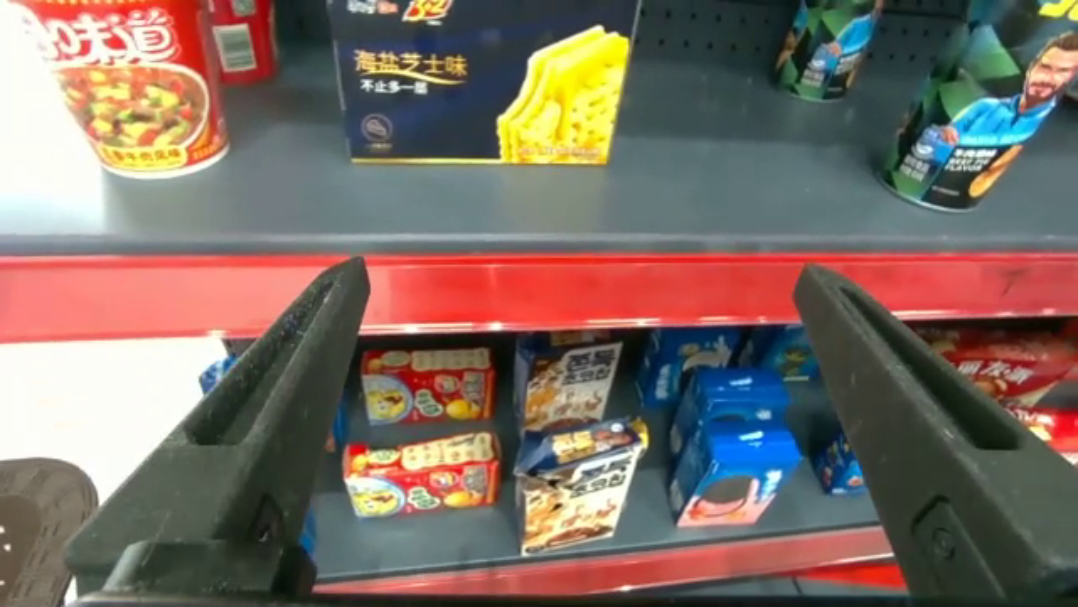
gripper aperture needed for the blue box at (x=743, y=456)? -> 11.8 cm.
